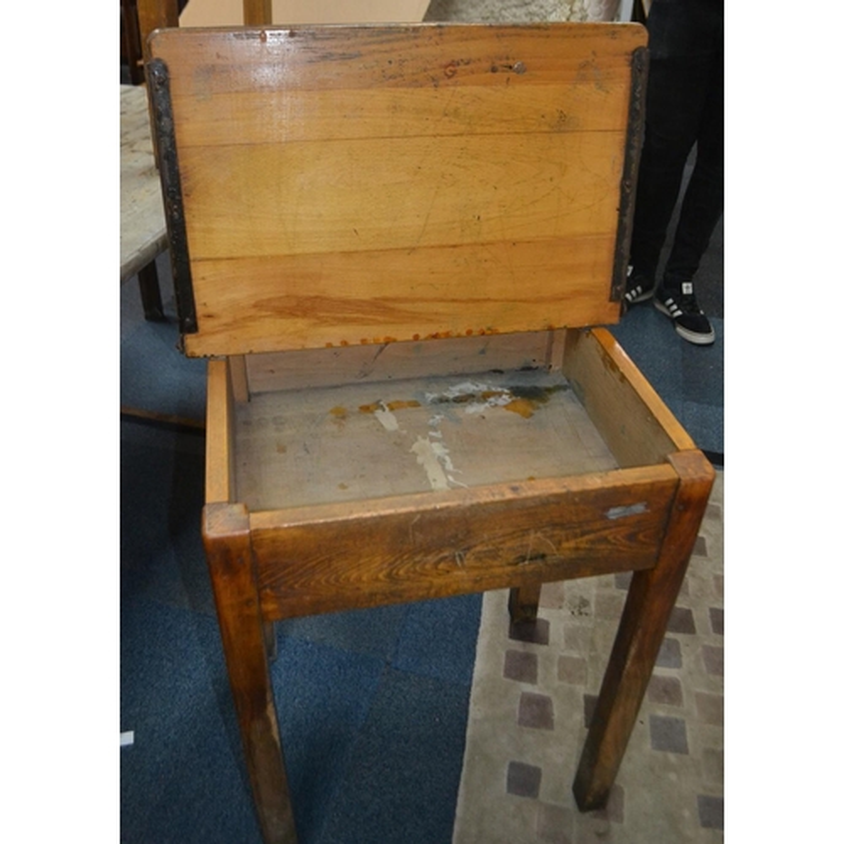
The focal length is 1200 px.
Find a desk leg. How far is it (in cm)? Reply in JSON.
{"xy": [642, 637], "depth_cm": 152.7}
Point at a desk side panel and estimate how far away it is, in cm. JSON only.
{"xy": [459, 541], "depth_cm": 139.3}
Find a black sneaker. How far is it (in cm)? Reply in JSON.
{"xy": [686, 314], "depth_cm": 311.1}
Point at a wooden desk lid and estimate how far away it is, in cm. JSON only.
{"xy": [397, 179], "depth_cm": 153.8}
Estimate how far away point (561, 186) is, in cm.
158.8
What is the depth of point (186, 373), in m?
2.867
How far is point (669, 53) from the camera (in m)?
2.685
